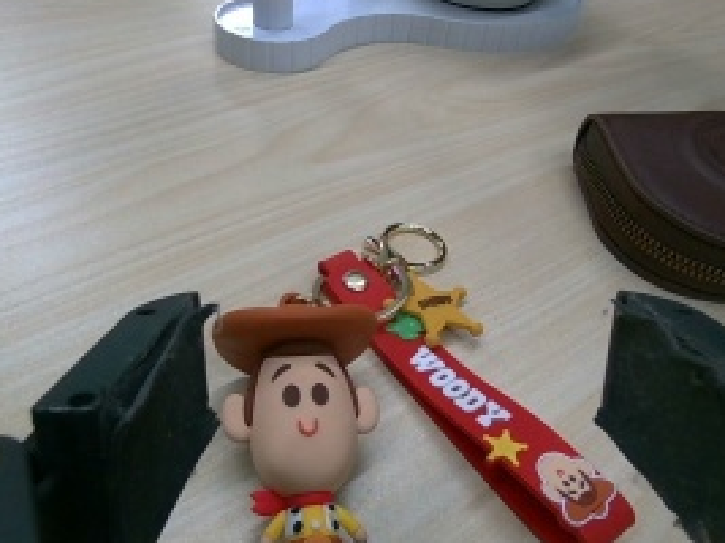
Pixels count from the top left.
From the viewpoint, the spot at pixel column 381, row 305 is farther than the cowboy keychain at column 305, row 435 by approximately 47 mm.
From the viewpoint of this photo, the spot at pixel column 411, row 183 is 231 mm away.
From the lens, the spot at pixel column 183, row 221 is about 200 mm away.
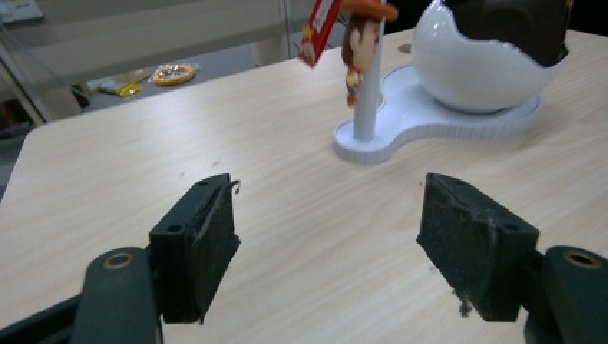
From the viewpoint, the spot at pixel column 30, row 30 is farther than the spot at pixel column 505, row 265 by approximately 1085 mm.
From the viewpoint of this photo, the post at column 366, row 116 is 273 mm away.
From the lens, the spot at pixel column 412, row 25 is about 1355 mm away.
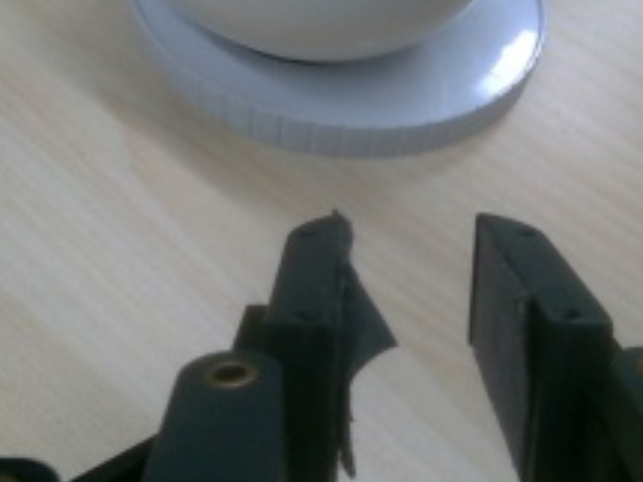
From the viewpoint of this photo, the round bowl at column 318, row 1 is 177 mm away.
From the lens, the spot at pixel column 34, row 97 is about 223 mm away.
